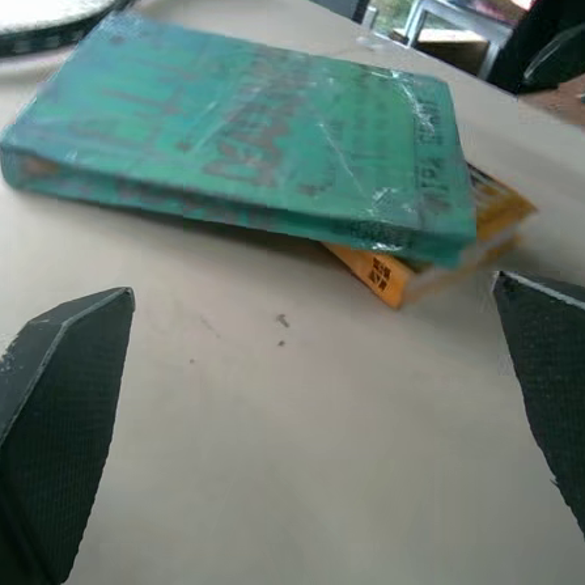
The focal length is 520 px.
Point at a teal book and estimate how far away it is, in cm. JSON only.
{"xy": [166, 119], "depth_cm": 28.0}
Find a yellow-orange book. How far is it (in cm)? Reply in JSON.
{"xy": [399, 280], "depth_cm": 24.8}
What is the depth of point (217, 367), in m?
0.201
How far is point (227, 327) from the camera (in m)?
0.217
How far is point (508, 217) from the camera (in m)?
0.314
